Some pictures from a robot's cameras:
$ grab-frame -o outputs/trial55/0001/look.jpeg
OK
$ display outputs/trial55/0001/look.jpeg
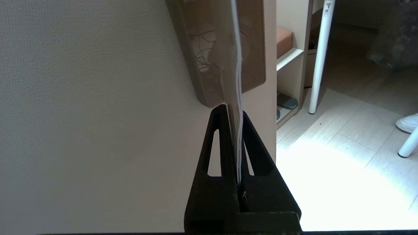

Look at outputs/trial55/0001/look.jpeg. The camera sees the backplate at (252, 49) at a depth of 21 centimeters.
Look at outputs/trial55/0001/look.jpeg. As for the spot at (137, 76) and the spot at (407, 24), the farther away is the spot at (407, 24).
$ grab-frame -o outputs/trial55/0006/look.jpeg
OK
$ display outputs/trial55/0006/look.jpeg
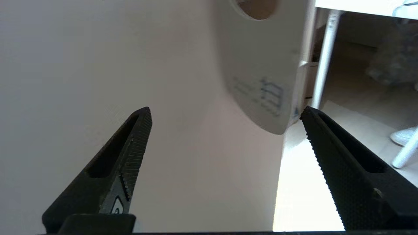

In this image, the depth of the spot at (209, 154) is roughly 34 centimeters.
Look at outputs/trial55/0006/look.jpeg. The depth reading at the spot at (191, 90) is 26 centimeters.
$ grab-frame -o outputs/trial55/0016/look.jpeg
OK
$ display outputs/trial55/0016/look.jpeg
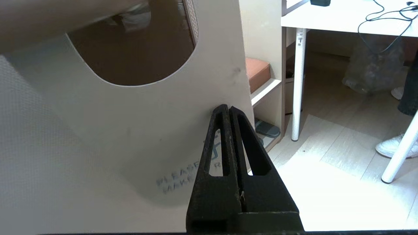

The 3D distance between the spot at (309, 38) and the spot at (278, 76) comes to 125 centimeters.
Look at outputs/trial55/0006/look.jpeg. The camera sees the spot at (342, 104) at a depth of 142 centimeters.
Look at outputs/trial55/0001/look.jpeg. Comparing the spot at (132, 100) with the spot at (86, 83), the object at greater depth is the spot at (132, 100).
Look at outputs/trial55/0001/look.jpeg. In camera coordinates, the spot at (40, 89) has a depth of 16 centimeters.
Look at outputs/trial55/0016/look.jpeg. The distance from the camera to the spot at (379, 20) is 67 centimeters.
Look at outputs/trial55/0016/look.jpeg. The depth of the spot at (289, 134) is 134 centimeters.
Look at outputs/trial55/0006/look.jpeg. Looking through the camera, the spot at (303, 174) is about 111 centimeters away.
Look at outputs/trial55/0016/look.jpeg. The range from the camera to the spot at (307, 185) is 107 centimeters.
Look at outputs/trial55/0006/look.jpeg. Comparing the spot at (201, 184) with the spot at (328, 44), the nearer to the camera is the spot at (201, 184).
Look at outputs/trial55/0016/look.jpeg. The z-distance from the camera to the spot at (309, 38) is 200 centimeters.
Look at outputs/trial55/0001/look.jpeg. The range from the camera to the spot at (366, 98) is 128 centimeters.
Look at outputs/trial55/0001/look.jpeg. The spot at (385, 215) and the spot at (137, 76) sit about 112 centimeters from each other.
